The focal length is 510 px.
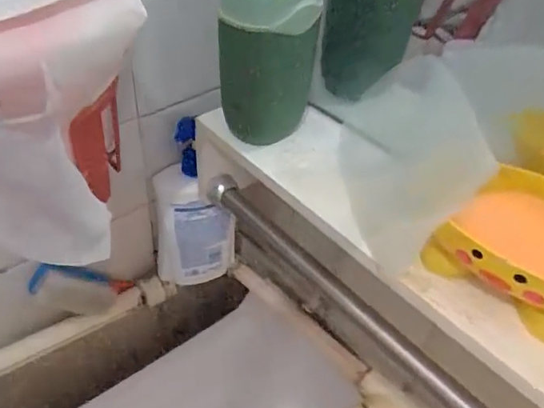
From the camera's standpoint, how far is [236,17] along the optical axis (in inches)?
13.01

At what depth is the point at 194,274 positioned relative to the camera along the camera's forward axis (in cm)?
56.9

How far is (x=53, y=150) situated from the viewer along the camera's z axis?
0.25 m

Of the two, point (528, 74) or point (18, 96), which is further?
point (528, 74)

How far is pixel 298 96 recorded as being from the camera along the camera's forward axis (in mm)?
402

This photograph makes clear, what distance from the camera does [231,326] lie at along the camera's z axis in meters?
0.63

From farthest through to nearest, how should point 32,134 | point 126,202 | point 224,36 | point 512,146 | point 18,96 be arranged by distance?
point 126,202 > point 512,146 > point 224,36 > point 32,134 > point 18,96

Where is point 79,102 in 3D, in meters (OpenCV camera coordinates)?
(-0.106, -0.056, 0.266)

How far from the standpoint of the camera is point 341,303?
397 millimetres

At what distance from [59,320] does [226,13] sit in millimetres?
357

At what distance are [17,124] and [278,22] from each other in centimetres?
18.2

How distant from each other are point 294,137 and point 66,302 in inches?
11.45

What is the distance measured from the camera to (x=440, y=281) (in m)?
0.32

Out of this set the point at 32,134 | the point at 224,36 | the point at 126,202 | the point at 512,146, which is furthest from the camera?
the point at 126,202

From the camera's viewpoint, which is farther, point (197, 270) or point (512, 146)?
point (197, 270)

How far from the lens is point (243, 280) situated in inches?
24.76

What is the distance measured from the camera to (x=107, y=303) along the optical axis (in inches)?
20.42

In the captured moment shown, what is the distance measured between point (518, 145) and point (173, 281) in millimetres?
365

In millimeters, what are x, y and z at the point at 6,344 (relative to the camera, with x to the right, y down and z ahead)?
(-271, 144, 482)

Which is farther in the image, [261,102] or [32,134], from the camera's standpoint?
[261,102]

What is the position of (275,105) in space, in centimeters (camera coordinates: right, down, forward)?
(0.1, -7.8, 40.4)

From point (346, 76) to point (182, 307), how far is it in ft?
1.23

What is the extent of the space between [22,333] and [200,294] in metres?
0.27
